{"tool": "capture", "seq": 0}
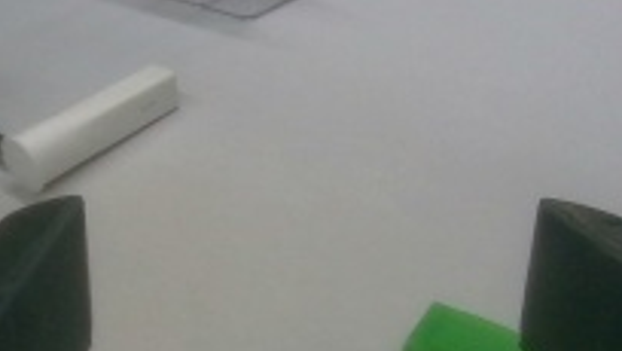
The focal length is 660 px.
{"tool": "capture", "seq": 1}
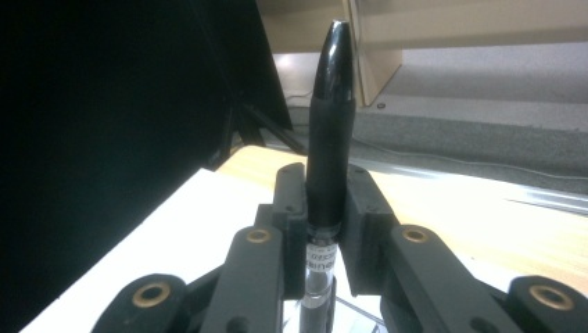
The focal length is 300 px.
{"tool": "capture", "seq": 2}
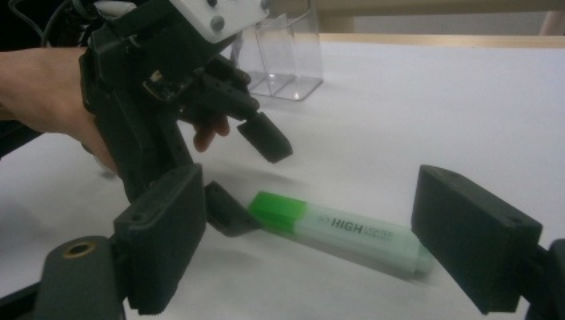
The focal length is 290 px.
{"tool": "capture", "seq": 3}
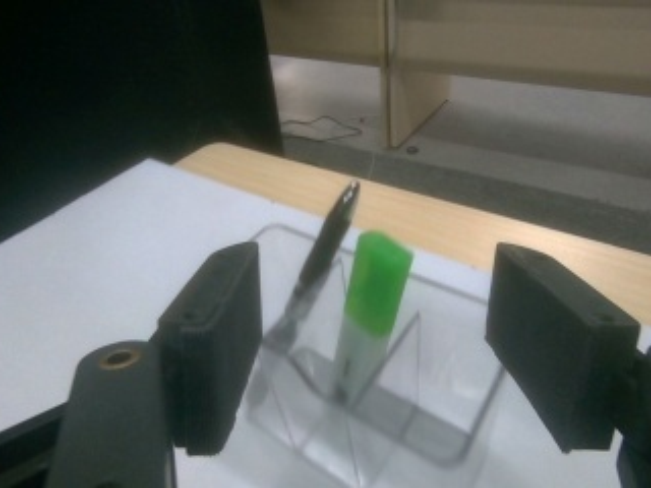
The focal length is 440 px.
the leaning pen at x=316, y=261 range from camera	0.201 metres
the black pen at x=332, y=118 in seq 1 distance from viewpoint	0.079 metres
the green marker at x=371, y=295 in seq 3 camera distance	0.183 metres
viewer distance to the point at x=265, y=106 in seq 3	1.445 metres
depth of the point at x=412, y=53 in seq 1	2.123 metres
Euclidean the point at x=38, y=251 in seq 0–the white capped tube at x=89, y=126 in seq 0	0.221 metres
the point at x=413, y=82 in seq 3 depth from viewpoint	1.776 metres
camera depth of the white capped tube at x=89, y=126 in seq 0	0.288 metres
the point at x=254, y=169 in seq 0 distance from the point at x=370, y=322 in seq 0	0.097 metres
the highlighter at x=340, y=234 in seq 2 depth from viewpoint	0.180 metres
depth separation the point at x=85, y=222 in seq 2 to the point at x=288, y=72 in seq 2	0.066 metres
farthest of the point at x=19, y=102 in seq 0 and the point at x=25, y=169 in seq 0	the point at x=19, y=102 in seq 0
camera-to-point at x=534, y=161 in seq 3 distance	1.667 metres
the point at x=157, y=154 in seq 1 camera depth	1.189 metres
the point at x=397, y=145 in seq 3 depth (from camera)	1.851 metres
